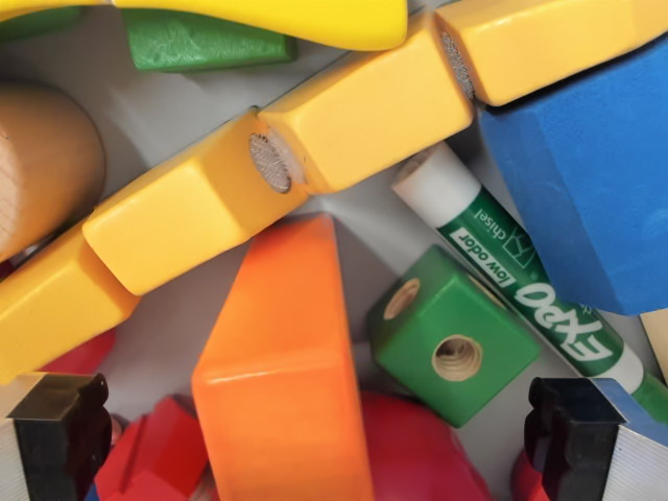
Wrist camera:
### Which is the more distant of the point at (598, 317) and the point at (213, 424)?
The point at (598, 317)

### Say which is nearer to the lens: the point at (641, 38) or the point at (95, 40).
The point at (641, 38)

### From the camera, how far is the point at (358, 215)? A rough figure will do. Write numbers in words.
One hundred fifty-six millimetres

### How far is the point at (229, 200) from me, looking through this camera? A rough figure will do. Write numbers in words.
One hundred eleven millimetres

